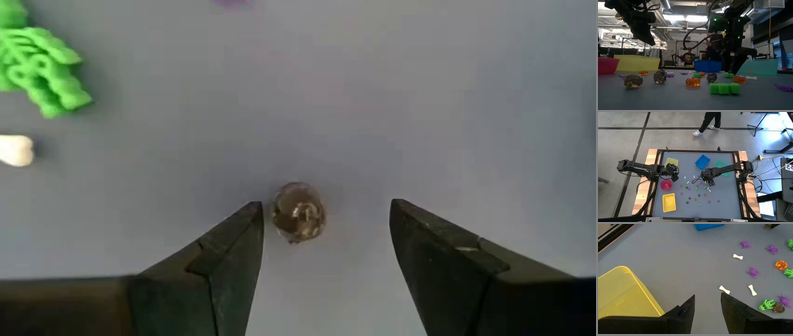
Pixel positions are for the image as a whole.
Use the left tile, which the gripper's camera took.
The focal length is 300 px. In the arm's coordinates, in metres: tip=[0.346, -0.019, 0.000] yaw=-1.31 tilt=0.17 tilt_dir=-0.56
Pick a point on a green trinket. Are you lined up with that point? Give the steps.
Green trinket: pixel (41, 71)
Going straight down, the gripper lands at: (326, 219)
Gap right in the image ~ -0.080 m
Gap up in the image ~ 0.050 m
Image right, in the arm's axes = (cos(yaw), sin(yaw)) = (cos(-1.31), sin(-1.31)) = (0.258, -0.966)
Image up, in the arm's axes = (-sin(yaw), cos(yaw)) = (0.966, 0.258)
Move = gap right * image right + gap up * image up = -0.080 * (0.258, -0.966) + 0.050 * (0.966, 0.258) = (0.028, 0.090) m
Goal = tip + move = (0.346, -0.019) + (0.028, 0.090) = (0.374, 0.071) m
Length of the move = sqrt(0.028**2 + 0.090**2) = 0.094 m
Lined up (within 0.02 m)? 0.094 >= 0.02, so no
